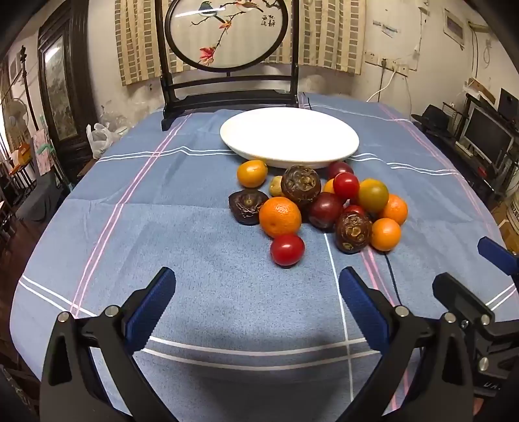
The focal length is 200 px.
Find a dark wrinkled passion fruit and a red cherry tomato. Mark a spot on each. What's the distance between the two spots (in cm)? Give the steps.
Dark wrinkled passion fruit: at (353, 232), depth ≈ 18.5 cm
Red cherry tomato: at (287, 249), depth ≈ 17.5 cm
Difference in the image plane ≈ 7.2 cm
Depth difference = 18.5 - 17.5 = 1.0 cm
Straight-line distance = √(difference in the image plane² + depth difference²) = √(7.2² + 1.0²) = 7.3 cm
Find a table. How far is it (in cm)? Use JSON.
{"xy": [194, 246], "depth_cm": 20.5}
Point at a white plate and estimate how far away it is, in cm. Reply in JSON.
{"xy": [288, 136], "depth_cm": 37.1}
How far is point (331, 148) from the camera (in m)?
0.335
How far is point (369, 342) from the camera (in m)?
0.064
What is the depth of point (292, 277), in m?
0.180
